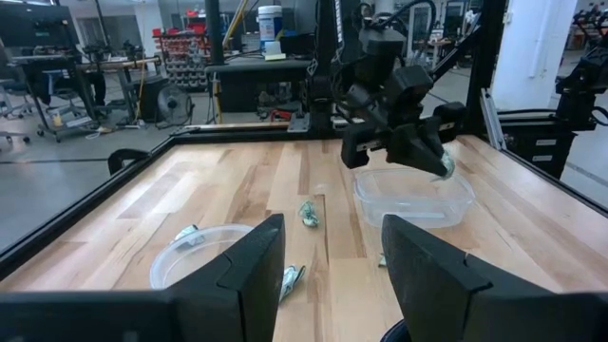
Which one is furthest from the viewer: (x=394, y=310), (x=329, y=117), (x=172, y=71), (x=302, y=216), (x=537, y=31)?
(x=172, y=71)

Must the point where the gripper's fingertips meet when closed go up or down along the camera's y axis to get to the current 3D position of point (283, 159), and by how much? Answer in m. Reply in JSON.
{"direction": "up", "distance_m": 0.047}

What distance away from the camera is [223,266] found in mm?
68

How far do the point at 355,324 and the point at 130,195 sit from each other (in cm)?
40.7

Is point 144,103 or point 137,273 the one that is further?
point 144,103

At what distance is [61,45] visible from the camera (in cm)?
306.2

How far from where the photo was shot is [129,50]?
332.9cm

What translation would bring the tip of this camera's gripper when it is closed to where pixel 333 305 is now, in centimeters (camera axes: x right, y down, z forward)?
(1.5, 10.6, 18.1)

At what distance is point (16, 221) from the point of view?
1.789m

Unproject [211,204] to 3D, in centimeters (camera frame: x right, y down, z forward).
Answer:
(-14.1, 4.6, 45.5)

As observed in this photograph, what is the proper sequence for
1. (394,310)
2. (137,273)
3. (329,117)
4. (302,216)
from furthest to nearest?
1. (329,117)
2. (302,216)
3. (137,273)
4. (394,310)

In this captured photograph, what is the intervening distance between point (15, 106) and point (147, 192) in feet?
12.776

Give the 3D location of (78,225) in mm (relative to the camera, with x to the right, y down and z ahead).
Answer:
(-317, 72, 422)

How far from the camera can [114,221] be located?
425mm

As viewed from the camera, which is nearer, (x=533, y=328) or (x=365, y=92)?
(x=533, y=328)

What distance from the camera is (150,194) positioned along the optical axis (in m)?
0.493

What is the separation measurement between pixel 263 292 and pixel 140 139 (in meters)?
3.366

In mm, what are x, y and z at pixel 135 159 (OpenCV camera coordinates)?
(-345, -29, 615)

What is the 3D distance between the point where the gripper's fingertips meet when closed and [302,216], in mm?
306

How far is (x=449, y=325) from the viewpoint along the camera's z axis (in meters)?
0.066

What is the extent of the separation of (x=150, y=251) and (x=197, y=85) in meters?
3.528

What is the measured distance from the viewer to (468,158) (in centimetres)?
57.3

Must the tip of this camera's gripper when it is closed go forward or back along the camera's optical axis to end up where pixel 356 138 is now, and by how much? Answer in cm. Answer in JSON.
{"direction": "forward", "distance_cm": 26.2}

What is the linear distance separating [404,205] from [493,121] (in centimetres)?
38.7

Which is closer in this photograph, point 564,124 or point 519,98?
point 564,124

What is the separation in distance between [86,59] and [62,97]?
0.476 meters

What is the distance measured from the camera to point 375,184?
1.591ft
